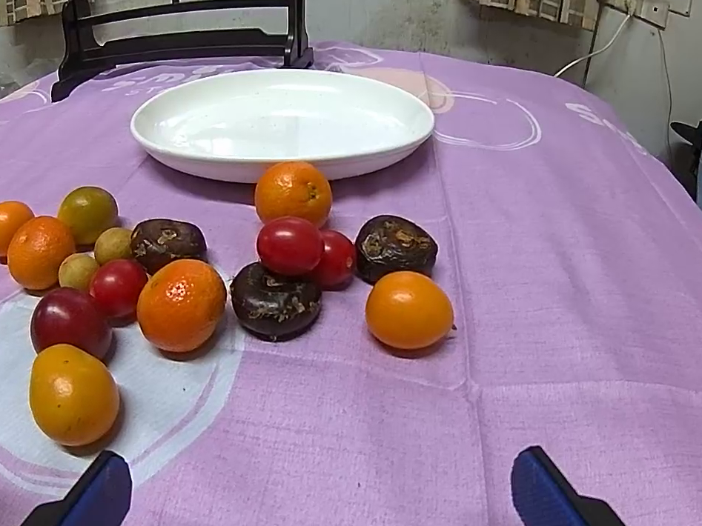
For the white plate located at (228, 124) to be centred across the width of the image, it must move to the right.
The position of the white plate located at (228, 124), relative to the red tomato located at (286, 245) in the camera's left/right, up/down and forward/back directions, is 7.1 cm left, 14.8 cm up and 18.4 cm forward.
